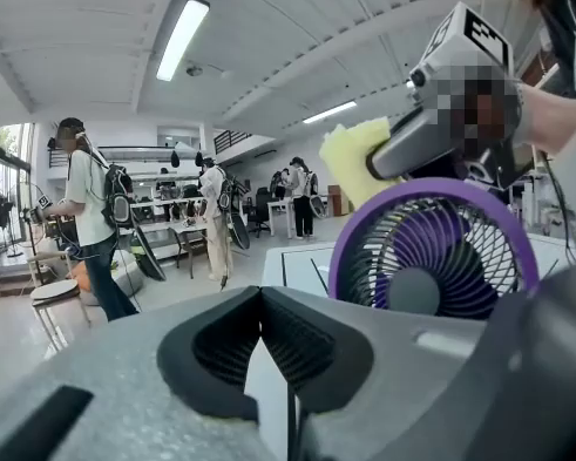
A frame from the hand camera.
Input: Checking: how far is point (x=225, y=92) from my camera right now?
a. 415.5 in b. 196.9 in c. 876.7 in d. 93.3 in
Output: d.
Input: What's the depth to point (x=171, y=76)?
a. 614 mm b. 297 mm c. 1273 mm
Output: c.
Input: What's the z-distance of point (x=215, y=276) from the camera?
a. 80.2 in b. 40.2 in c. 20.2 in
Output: a.
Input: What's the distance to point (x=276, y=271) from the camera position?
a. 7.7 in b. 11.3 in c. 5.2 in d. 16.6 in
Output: d.
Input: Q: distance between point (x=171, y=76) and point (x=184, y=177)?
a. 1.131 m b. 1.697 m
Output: b.
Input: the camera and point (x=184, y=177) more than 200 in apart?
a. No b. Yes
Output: a.
